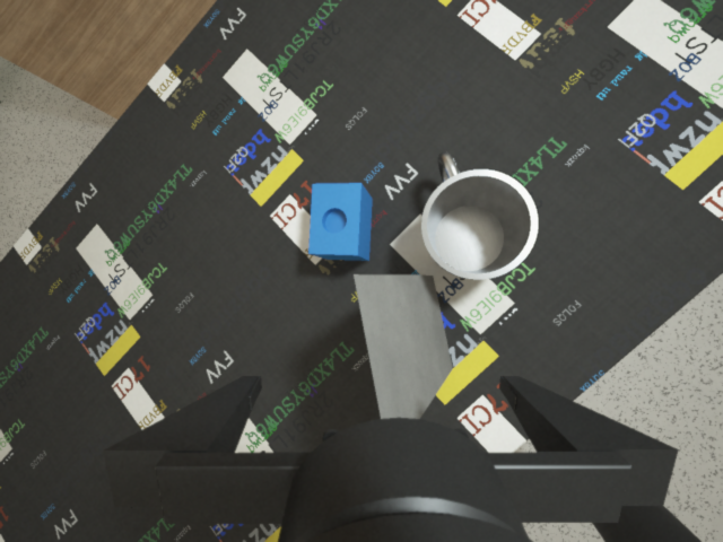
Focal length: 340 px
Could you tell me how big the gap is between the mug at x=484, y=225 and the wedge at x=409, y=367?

around 1.4 cm

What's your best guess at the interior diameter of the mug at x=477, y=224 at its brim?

around 7.9 cm

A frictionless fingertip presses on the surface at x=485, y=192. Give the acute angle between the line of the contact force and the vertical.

around 85 deg

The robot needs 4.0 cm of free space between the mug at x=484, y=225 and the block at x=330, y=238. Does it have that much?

yes

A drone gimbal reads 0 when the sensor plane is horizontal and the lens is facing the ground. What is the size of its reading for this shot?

around 13 deg

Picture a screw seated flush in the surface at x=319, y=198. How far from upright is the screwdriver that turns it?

around 0 deg

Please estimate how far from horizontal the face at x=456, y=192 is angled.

around 86 deg

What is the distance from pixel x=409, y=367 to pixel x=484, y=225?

around 18.4 cm

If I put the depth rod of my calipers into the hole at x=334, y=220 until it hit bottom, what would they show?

around 1.0 cm

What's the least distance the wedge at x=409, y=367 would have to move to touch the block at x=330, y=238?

around 3.7 cm

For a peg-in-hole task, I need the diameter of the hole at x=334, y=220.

around 2.4 cm

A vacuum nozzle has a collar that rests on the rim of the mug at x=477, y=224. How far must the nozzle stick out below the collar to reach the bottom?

around 7.4 cm

